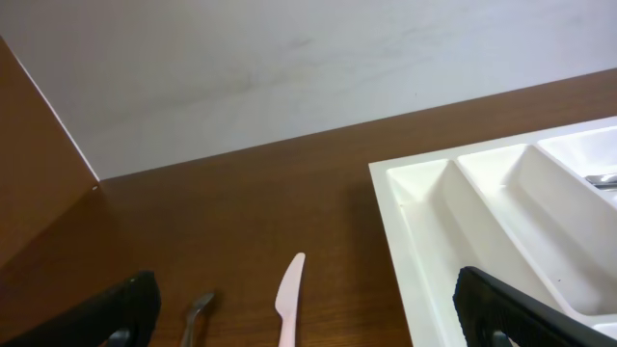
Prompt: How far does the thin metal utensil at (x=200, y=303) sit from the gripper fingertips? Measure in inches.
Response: ~10.1 in.

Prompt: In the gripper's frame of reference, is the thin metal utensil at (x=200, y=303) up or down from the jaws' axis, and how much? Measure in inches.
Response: 7.0 in down.

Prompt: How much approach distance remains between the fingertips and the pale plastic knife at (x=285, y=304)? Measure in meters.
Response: ~0.137 m.

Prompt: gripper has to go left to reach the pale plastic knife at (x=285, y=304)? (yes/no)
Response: Yes.

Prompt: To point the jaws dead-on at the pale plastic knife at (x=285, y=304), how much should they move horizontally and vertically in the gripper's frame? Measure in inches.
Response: 0.9 in left / 6.4 in down.

